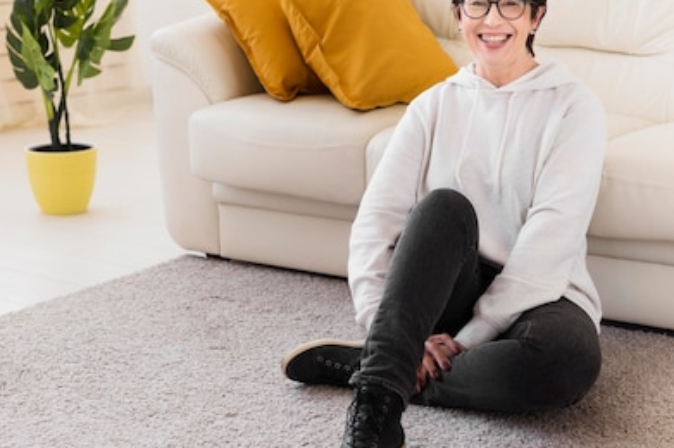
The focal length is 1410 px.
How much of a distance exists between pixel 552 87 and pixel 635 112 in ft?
2.90

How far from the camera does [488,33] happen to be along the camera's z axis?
2.58 metres

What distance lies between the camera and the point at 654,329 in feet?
9.88

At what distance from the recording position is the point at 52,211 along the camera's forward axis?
163 inches

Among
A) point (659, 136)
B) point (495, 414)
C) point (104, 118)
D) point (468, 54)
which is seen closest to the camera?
point (495, 414)

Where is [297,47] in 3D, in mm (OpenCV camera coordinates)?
(-99, -443, 3515)

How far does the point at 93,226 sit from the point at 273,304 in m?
0.98

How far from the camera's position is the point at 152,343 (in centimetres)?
298

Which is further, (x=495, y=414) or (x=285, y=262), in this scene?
(x=285, y=262)

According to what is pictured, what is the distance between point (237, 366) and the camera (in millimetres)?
2833

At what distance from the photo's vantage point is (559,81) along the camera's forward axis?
103 inches

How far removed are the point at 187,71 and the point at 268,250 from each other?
497 millimetres

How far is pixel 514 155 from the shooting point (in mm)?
2598

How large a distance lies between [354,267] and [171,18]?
389 cm

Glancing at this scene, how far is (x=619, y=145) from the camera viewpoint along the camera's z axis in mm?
2946

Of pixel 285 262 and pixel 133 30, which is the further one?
pixel 133 30

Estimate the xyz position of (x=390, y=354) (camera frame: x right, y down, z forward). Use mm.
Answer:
(86, 209, 2271)

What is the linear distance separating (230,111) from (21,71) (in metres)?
1.01

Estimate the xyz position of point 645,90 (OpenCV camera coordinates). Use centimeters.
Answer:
(76, -33, 344)

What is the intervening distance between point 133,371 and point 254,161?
0.72 m

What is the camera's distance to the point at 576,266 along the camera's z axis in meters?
2.59

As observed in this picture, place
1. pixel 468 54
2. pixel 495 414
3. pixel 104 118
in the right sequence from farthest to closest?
pixel 104 118
pixel 468 54
pixel 495 414

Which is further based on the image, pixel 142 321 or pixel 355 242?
pixel 142 321
